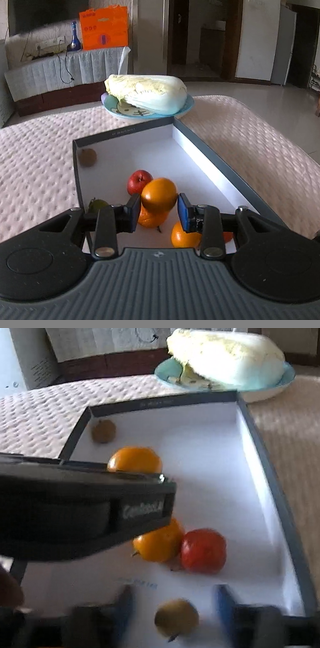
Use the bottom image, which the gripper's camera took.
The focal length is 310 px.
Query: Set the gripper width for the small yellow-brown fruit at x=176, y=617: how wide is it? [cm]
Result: 2.6 cm
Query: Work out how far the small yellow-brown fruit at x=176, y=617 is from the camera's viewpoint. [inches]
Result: 6.5 in
